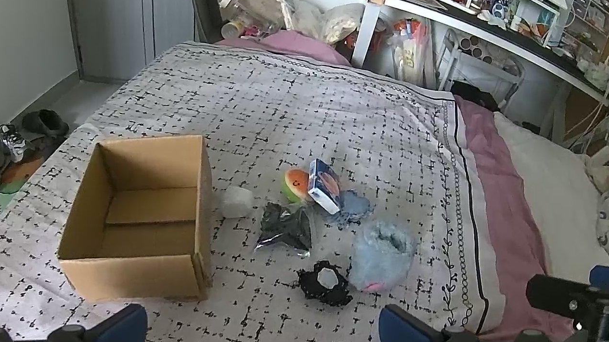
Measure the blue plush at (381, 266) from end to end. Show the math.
Real span ~ 8.4 cm
Endpoints: (378, 292), (389, 221)
Apparent span = sqrt((389 - 378)**2 + (292 - 221)**2) = 72 px
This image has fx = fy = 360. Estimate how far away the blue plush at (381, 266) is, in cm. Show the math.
Distance from the camera = focal length * real span / apparent span = 360 * 8.4 / 72 = 42.0 cm
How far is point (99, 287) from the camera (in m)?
0.36
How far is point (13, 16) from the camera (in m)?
1.06
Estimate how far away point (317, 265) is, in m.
0.43
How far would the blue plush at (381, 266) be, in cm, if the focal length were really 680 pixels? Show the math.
Distance from the camera = focal length * real span / apparent span = 680 * 8.4 / 72 = 79.3 cm
